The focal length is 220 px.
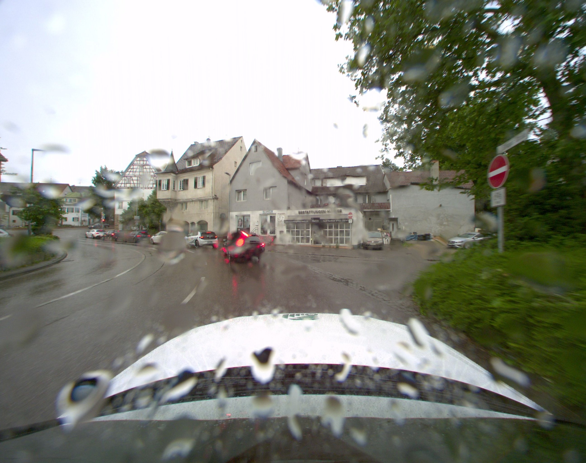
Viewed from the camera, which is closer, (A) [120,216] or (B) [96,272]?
(B) [96,272]

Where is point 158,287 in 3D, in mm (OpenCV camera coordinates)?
(-3927, 1607, 6194)

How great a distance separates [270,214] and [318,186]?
11.3 meters

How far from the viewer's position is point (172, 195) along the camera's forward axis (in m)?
29.7

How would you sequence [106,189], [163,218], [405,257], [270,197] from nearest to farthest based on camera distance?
[405,257] < [270,197] < [163,218] < [106,189]

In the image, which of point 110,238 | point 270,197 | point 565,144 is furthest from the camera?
point 110,238

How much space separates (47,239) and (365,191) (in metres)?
30.1

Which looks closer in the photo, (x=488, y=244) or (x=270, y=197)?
(x=488, y=244)

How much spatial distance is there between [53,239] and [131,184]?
4611cm

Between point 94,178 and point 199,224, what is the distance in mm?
62918

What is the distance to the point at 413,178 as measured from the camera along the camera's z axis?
1105 inches

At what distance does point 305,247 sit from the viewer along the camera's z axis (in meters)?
21.3

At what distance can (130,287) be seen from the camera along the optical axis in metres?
6.41

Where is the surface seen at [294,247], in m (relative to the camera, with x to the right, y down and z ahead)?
(-0.24, 1.51, 19.55)

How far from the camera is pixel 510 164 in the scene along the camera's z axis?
5.23 meters

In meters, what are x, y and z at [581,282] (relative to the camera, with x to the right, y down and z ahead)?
(3.00, 0.54, 2.31)

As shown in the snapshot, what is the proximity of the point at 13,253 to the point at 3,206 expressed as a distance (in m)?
10.3

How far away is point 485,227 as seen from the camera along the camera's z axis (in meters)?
4.94

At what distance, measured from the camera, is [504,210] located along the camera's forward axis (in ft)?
16.4

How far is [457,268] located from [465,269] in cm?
12

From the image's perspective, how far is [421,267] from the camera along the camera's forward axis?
5381mm

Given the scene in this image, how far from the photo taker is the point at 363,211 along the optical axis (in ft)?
96.2

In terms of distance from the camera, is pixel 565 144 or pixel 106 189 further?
pixel 106 189
